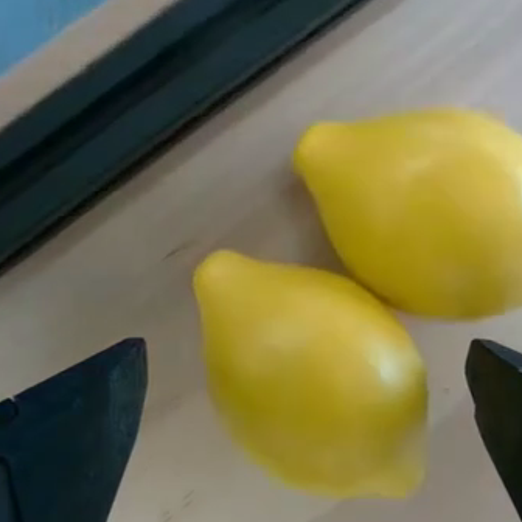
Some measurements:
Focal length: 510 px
What would you say the width of the lemon at pixel (316, 367) is?
[A] 0.089 m
[B] 0.045 m
[C] 0.177 m
Answer:
B
